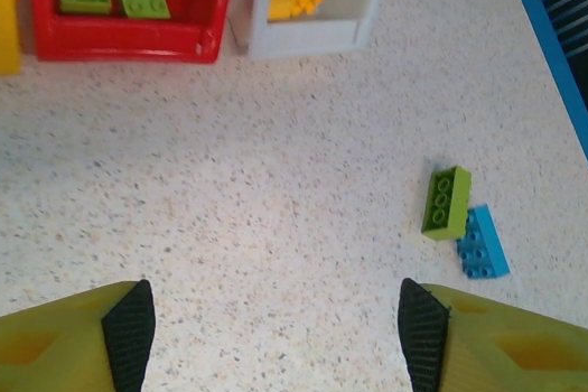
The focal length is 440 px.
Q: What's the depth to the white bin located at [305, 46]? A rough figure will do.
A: about 356 mm
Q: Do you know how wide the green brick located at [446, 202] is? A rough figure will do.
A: about 37 mm
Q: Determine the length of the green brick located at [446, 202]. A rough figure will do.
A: about 68 mm
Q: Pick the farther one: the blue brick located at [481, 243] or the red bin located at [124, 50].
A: the blue brick
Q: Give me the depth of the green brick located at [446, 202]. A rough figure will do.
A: about 384 mm
